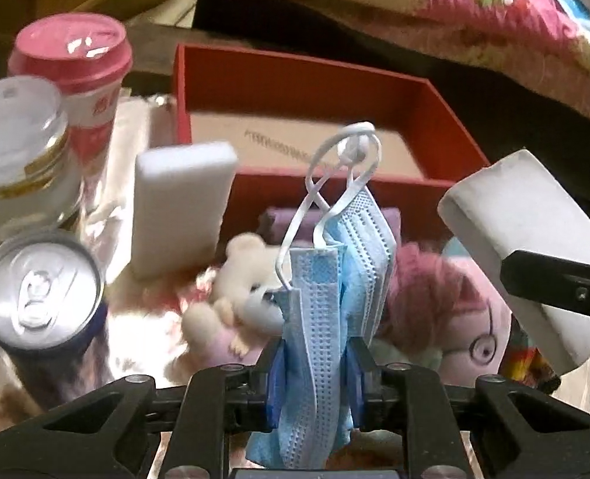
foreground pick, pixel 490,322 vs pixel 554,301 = pixel 554,301
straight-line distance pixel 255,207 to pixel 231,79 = 182 mm
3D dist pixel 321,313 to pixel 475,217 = 95 mm
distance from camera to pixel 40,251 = 157 mm
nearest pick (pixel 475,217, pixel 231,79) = pixel 475,217
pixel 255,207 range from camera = 311 mm
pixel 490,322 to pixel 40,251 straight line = 234 mm
